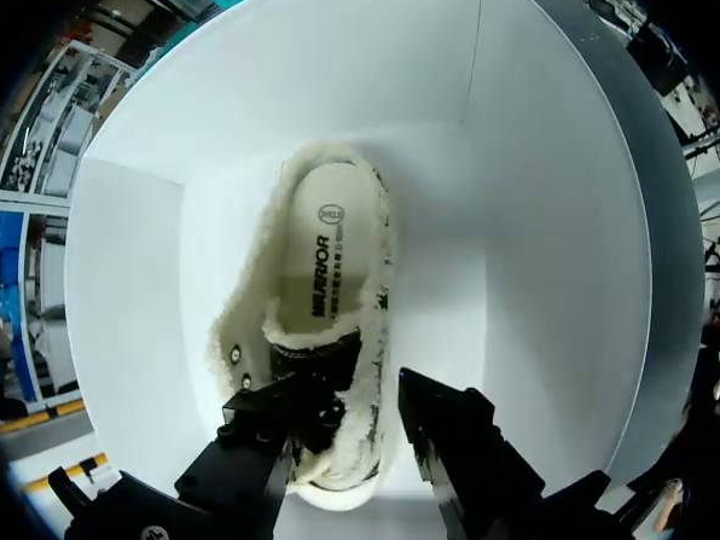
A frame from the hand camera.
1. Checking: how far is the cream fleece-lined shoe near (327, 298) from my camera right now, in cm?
15.8 cm
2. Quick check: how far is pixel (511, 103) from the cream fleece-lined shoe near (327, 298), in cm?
14.5 cm
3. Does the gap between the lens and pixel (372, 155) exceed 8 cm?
Yes
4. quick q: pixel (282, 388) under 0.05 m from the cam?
No
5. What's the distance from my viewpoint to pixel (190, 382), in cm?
22.2 cm
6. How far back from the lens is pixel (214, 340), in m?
0.088 m
